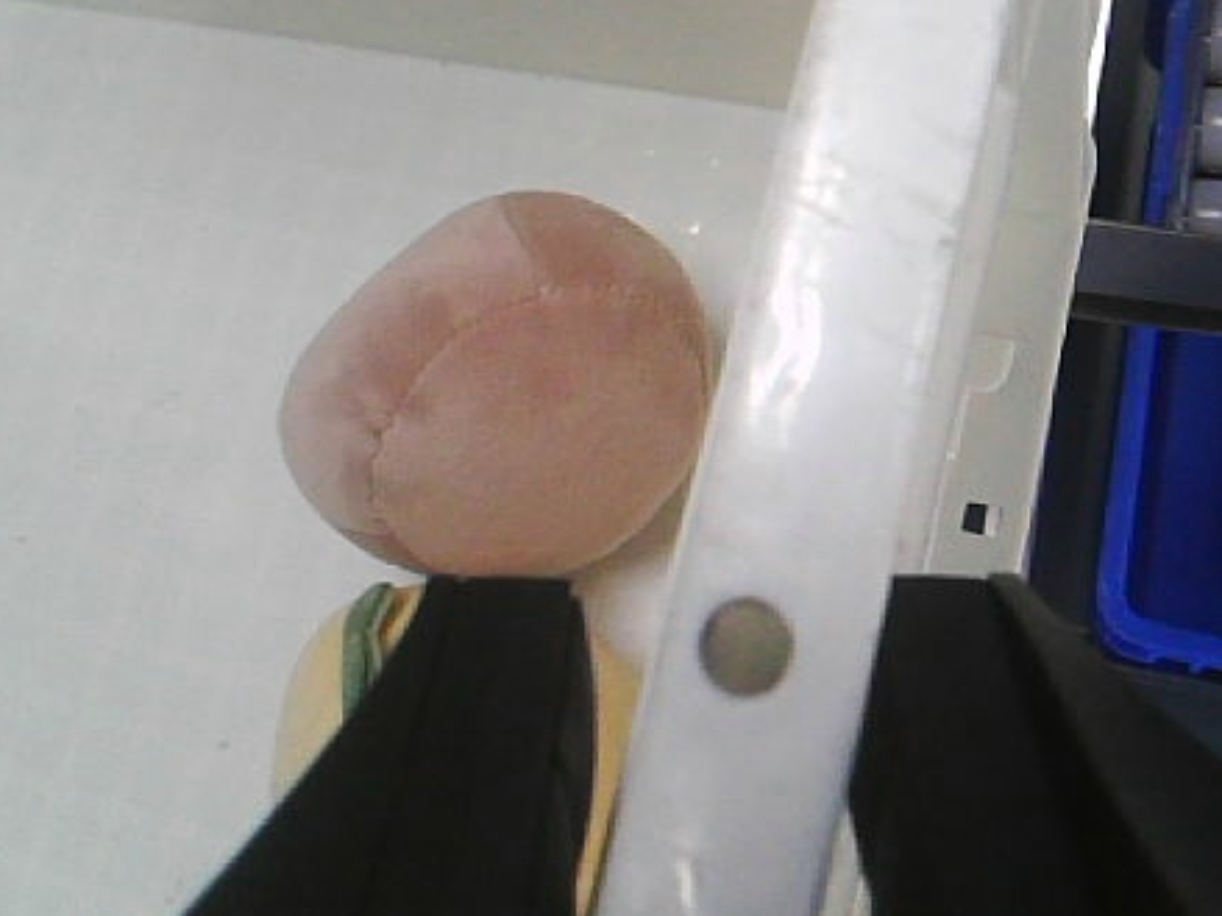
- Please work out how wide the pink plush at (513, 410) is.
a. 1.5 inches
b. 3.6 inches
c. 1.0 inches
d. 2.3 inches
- b
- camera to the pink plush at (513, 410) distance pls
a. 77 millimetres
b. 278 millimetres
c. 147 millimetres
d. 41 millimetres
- b
